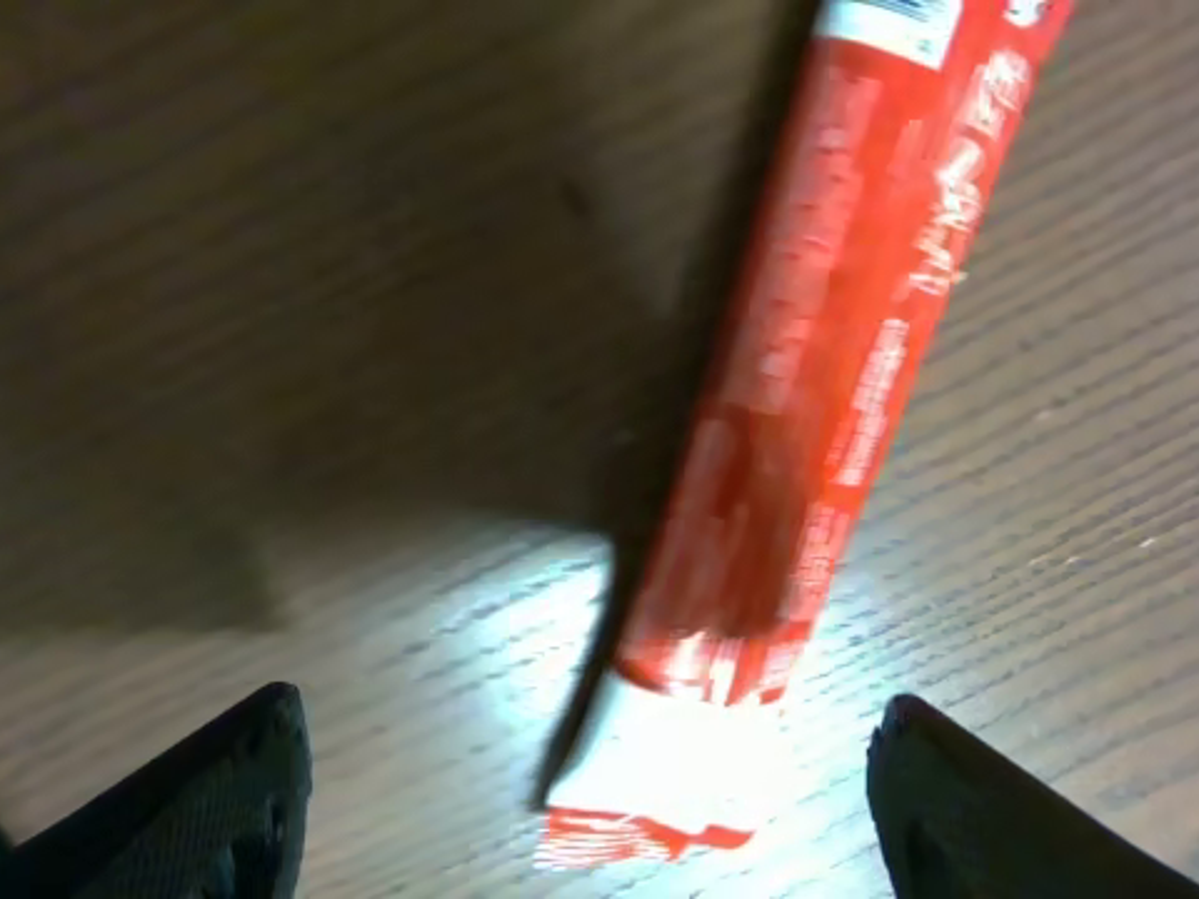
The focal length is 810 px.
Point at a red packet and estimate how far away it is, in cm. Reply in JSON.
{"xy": [920, 63], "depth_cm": 9.1}
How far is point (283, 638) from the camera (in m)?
0.11
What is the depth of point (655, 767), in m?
0.12
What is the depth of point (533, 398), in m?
0.11
